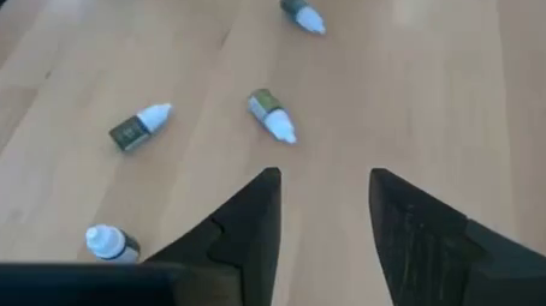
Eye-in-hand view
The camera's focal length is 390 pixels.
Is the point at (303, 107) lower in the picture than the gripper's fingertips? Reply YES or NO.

NO

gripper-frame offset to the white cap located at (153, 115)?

0.109 meters left, 0.034 meters down, 0.176 meters forward

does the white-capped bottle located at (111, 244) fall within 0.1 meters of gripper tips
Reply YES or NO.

NO

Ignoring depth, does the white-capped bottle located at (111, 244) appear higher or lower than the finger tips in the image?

lower

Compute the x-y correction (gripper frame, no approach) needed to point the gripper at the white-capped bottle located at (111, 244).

0.111 meters left, 0.082 meters down

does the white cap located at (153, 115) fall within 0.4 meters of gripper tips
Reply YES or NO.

YES

